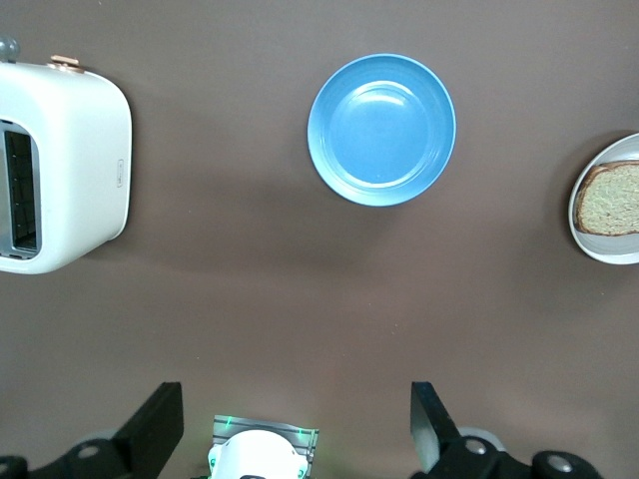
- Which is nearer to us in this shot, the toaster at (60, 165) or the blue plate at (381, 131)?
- the toaster
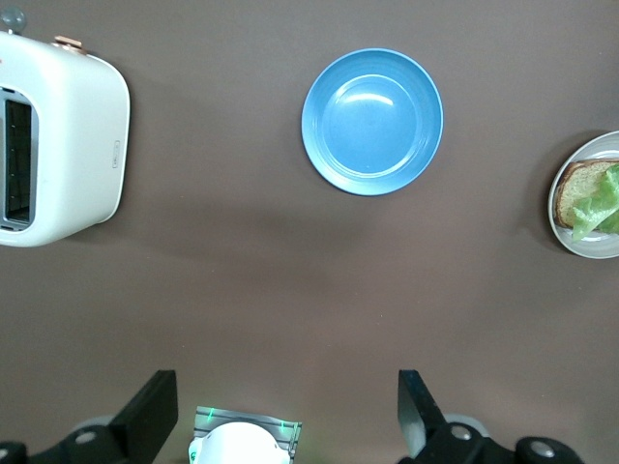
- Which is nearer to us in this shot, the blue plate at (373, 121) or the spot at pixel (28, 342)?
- the blue plate at (373, 121)
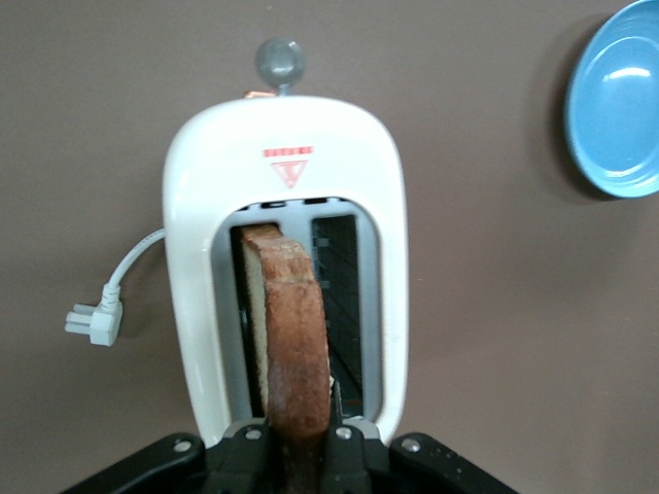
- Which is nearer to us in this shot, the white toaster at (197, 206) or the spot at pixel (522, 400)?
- the white toaster at (197, 206)
